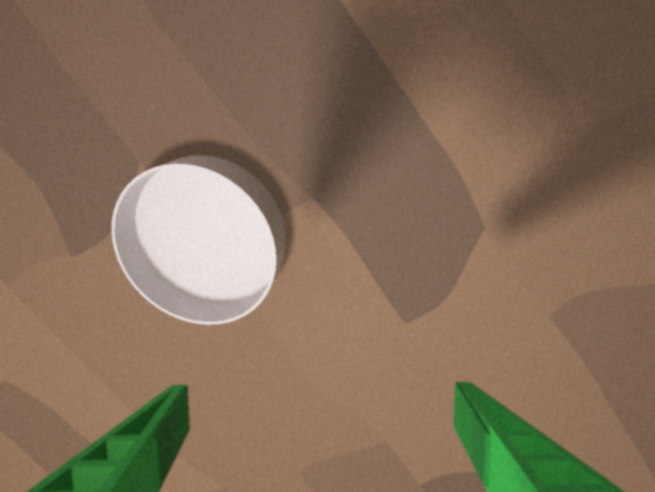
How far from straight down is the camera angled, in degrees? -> 26
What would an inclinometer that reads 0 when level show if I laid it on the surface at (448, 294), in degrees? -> 0
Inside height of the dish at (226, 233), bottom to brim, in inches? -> 0.6
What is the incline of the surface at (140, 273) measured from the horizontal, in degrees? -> 87
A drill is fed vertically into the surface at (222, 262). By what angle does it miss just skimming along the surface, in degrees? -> 90
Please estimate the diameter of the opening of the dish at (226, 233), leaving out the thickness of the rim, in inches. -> 2.9
